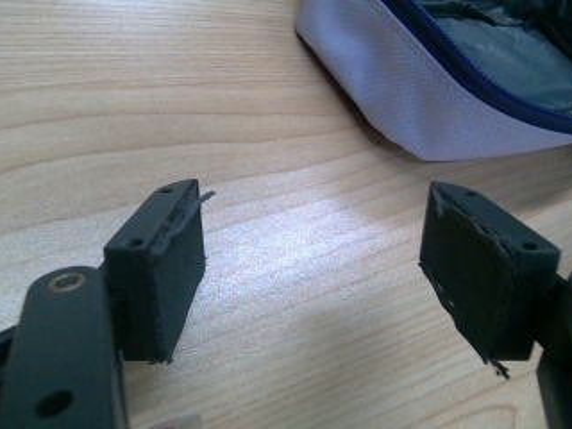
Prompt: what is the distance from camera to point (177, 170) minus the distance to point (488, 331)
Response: about 0.047 metres

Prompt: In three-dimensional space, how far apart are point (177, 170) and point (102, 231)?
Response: about 0.030 metres

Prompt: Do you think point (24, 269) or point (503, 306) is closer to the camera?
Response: point (503, 306)

